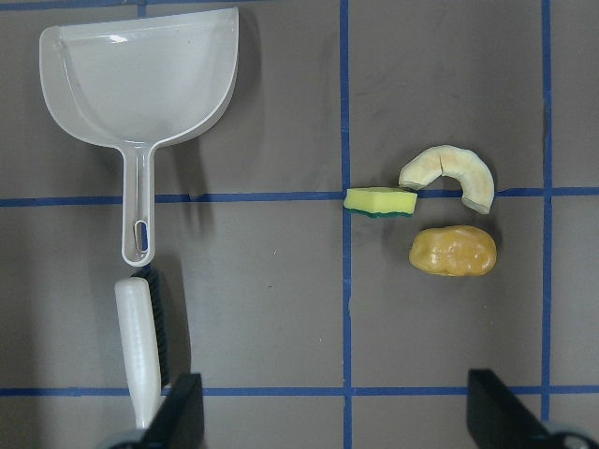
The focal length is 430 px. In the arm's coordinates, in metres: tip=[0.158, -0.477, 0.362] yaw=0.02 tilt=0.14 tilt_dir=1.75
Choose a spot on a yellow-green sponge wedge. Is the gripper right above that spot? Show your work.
Yellow-green sponge wedge: pixel (372, 201)
Spot straight below the gripper: (321, 283)
Offset right in the picture ≈ 0.057 m
Offset up in the picture ≈ 0.093 m
Picture right, in the arm's axes = (cos(yaw), sin(yaw)) = (cos(0.02), sin(0.02)) = (1.000, 0.020)
Picture up, in the arm's axes = (-sin(yaw), cos(yaw)) = (-0.020, 1.000)
Move = offset right × picture right + offset up × picture up = 0.057 × (1.000, 0.020) + 0.093 × (-0.020, 1.000) = (0.055, 0.094) m
New position = tip + move = (0.158, -0.477) + (0.055, 0.094) = (0.213, -0.383) m
Length of the move = √(0.055² + 0.094²) = 0.109 m
Lined up (within 0.02 m)? 0.109 ≥ 0.02, so no
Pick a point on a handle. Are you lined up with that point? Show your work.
Handle: pixel (138, 159)
Spot straight below the gripper: (321, 283)
Offset right in the picture ≈ -0.190 m
Offset up in the picture ≈ 0.141 m
Picture right, in the arm's axes = (cos(yaw), sin(yaw)) = (cos(0.02), sin(0.02)) = (1.000, 0.020)
Picture up, in the arm's axes = (-sin(yaw), cos(yaw)) = (-0.020, 1.000)
Move = offset right × picture right + offset up × picture up = -0.190 × (1.000, 0.020) + 0.141 × (-0.020, 1.000) = (-0.193, 0.137) m
New position = tip + move = (0.158, -0.477) + (-0.193, 0.137) = (-0.035, -0.340) m
Length of the move = √((-0.193)² + 0.137²) = 0.237 m
Lined up (within 0.02 m)? 0.237 ≥ 0.02, so no
